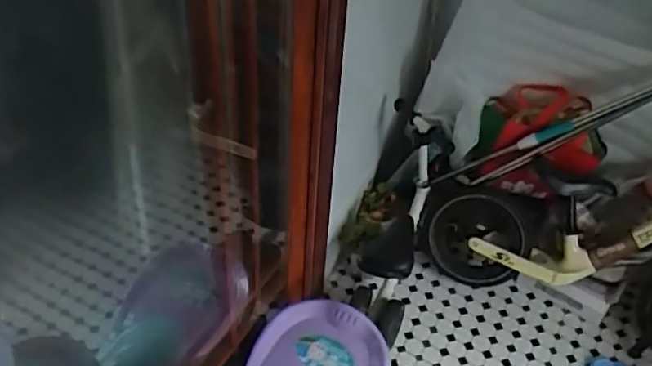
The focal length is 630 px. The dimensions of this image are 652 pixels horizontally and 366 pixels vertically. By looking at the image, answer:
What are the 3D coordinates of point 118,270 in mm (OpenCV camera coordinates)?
(-601, 253, 1830)

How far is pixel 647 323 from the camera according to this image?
63.63 inches

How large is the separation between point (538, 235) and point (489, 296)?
0.220m

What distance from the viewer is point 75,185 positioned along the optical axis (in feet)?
6.210

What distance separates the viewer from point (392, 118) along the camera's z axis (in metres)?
1.794

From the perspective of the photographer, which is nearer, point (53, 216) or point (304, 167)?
point (304, 167)

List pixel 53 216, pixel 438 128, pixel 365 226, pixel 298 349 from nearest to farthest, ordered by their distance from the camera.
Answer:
pixel 298 349 < pixel 438 128 < pixel 365 226 < pixel 53 216

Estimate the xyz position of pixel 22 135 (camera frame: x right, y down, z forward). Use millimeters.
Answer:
(-902, -142, 1874)

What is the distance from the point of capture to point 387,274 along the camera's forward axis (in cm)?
155.5

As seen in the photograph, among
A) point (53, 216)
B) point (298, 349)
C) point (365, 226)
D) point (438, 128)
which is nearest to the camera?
point (298, 349)

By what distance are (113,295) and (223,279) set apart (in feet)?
1.620

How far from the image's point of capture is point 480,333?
1715 millimetres

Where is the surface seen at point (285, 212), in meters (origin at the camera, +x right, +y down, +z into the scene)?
(-0.126, 0.091, 1.970)

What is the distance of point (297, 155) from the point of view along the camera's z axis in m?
1.409

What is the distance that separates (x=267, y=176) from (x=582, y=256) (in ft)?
3.049

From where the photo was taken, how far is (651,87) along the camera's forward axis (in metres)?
1.499

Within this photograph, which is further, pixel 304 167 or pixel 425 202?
pixel 425 202

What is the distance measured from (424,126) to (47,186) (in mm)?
1144

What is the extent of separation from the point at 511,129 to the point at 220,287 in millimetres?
854

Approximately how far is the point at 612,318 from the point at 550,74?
69.6cm

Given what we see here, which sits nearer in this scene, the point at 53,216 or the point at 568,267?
the point at 568,267

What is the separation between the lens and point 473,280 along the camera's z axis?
1813 mm

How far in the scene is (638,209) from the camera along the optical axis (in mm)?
1630
